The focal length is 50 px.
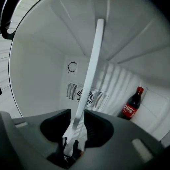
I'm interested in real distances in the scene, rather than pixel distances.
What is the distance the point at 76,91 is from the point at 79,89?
2.4 centimetres

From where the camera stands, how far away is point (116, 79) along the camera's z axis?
20.1 cm

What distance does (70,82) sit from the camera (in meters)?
0.238

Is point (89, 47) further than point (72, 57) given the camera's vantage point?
No

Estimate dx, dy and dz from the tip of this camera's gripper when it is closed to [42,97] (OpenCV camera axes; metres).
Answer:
(-0.137, -0.005, 0.040)

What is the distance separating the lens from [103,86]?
0.216 m

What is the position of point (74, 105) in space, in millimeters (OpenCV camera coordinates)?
(-57, 117, 264)

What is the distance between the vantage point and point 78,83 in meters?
0.233

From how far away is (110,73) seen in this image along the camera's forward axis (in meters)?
0.199

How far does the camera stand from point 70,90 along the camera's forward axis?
247 millimetres

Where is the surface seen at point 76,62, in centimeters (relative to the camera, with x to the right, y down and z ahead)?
(-3.5, -10.1, 21.1)

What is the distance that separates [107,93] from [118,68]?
0.118 m

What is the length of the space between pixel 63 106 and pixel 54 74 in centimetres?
20.6

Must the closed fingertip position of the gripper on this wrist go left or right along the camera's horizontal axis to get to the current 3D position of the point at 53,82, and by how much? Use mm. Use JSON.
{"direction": "left", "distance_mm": 111}

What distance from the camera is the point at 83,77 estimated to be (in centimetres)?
22.3

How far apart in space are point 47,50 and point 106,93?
0.917 ft

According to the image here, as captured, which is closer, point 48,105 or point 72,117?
point 48,105

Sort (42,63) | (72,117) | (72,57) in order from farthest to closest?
1. (72,117)
2. (72,57)
3. (42,63)

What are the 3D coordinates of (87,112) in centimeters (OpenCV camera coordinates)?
(0.5, 5.0, 8.5)

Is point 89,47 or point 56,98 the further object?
point 56,98

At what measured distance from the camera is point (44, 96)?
15.5cm

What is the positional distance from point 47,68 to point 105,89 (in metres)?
0.246

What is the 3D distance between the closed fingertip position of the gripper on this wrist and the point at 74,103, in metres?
0.168

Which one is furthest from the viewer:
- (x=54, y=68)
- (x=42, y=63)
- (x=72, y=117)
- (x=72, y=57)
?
(x=72, y=117)

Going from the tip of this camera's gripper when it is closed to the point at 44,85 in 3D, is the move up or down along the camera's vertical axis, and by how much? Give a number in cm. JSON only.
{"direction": "up", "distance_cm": 5.1}

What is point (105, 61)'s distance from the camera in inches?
7.54

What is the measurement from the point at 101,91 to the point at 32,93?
26.3 centimetres
